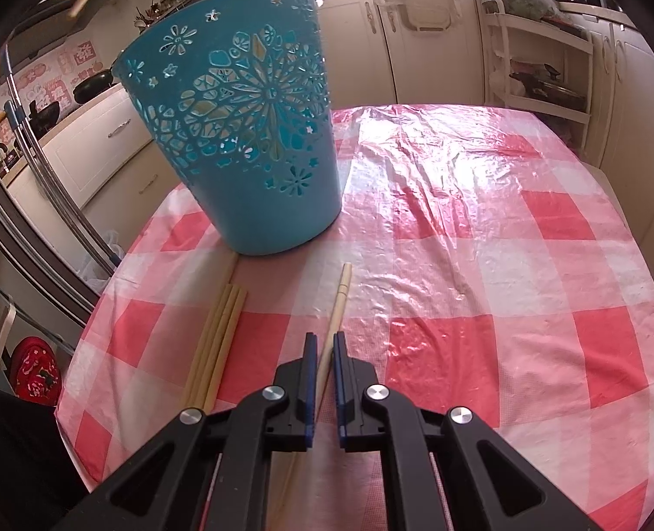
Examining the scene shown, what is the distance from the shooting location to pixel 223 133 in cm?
11.1

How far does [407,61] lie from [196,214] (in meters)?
0.97

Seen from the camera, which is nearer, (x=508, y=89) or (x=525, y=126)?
(x=525, y=126)

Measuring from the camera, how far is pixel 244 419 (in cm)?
6.2

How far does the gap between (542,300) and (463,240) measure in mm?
63

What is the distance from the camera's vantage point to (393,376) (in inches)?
4.35

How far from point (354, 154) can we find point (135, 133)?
1.20m

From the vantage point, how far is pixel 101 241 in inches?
18.03

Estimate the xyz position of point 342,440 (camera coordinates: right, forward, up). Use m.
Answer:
(0.004, 0.063, -0.049)

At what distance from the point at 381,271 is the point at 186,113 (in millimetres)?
135

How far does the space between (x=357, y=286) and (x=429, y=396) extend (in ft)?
0.24

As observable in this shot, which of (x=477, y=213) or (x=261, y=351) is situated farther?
(x=477, y=213)

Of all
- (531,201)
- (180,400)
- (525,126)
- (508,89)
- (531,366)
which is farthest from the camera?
(508,89)

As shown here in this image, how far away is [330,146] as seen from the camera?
0.517 feet

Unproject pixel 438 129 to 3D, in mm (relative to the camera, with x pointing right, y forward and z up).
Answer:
(125, 255, 155)

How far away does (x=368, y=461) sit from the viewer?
8.7 centimetres

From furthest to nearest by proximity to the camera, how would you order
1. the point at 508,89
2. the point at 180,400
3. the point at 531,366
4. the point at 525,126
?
1. the point at 508,89
2. the point at 525,126
3. the point at 180,400
4. the point at 531,366

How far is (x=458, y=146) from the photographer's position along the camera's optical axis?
0.731 feet

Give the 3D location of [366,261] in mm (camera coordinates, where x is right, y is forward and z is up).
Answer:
(24, 159, 3)

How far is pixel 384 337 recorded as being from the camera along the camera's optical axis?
125 millimetres

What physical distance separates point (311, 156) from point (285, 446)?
0.459 ft

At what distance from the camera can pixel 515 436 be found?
73 mm
